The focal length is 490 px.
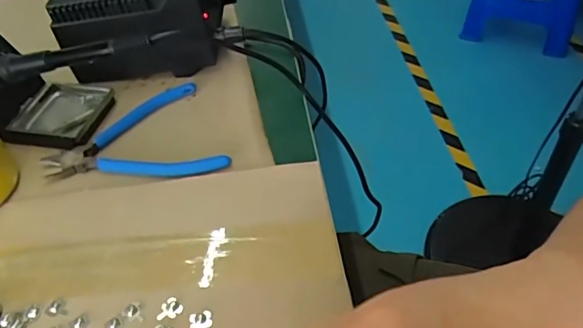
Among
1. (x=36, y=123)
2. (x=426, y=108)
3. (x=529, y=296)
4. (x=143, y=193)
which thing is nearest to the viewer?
(x=529, y=296)

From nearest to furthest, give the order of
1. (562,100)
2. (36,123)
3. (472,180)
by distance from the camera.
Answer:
(36,123) → (472,180) → (562,100)

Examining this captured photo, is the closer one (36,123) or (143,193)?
(143,193)

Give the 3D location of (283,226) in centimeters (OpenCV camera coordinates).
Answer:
(-0.5, 4.4, 34.2)

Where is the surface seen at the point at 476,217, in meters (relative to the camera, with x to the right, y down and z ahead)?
(0.422, 0.122, 1.123)

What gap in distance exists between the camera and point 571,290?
208 mm

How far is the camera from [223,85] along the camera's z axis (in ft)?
1.516

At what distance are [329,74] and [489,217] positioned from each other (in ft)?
2.778

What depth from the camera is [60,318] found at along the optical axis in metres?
0.304

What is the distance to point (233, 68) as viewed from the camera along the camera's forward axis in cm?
47.1

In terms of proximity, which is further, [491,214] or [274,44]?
[491,214]

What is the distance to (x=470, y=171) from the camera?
1435 mm

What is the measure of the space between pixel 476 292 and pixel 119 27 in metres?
0.370

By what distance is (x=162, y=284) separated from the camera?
315mm

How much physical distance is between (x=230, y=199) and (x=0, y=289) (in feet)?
0.532

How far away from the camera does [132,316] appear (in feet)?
0.989

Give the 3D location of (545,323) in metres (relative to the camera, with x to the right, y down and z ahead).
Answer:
(0.103, 0.064, 0.199)

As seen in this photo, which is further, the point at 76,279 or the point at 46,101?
the point at 46,101

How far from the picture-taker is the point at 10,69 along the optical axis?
1.304 ft

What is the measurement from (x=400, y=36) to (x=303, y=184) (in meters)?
1.791

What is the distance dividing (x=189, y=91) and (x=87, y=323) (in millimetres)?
231

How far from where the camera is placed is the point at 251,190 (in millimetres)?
364

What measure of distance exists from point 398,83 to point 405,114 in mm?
129
